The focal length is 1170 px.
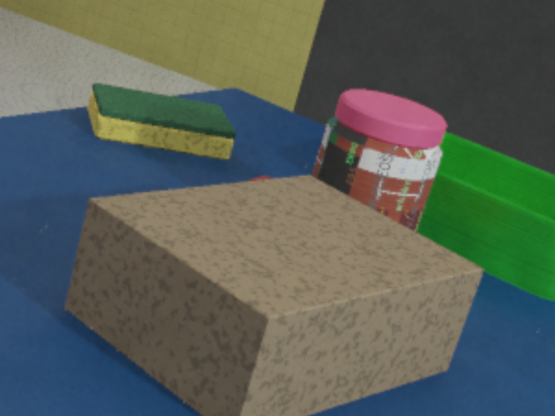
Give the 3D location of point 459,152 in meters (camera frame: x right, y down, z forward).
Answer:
(0.143, -0.044, 0.940)

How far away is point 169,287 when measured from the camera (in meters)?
0.548

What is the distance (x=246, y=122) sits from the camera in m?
1.017

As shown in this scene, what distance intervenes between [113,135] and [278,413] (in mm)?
379

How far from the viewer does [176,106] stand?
0.921 m

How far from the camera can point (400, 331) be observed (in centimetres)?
60.1

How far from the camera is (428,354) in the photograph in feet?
2.080

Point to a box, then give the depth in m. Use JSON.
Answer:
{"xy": [267, 296], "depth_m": 0.528}

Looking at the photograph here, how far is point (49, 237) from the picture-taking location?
2.237ft

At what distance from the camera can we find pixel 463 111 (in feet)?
3.790

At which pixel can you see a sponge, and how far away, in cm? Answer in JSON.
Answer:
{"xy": [160, 121], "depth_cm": 87.7}

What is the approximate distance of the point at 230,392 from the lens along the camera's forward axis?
528 mm

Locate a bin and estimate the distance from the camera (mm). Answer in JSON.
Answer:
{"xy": [518, 232], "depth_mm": 808}

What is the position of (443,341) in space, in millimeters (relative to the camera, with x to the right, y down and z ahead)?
(88, 72, 640)
